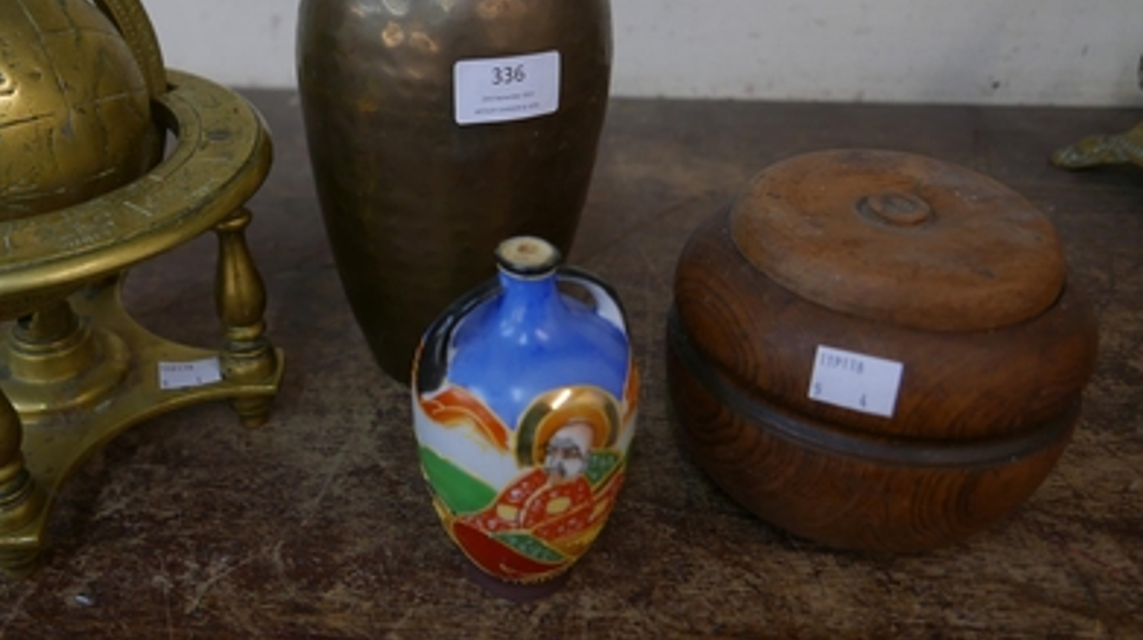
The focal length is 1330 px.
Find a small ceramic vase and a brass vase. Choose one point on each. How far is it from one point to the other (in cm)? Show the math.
Small ceramic vase: pixel (527, 416), depth ≈ 39.0 cm
Brass vase: pixel (448, 92), depth ≈ 45.9 cm
Offset across the image ≈ 10.4 cm
Depth offset = 45.9 − 39.0 = 6.9 cm
Total distance = √(offset across the image² + depth offset²) = √(10.4² + 6.9²) = 12.5 cm
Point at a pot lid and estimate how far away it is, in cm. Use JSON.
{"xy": [901, 241], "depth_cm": 41.4}
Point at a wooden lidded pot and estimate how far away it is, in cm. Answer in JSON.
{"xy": [878, 349], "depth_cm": 39.6}
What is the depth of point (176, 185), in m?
0.44
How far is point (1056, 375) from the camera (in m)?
0.40
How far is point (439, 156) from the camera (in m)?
0.47
